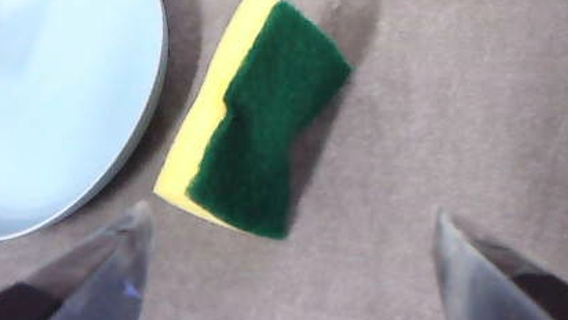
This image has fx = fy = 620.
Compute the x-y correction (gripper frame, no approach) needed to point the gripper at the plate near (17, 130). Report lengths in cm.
left by 17.7 centimeters and down by 8.9 centimeters
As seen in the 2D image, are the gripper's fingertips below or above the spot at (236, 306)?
above
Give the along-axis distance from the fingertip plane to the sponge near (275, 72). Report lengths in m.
0.153 meters
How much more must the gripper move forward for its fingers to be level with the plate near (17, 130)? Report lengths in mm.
254 millimeters
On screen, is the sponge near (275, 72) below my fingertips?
no
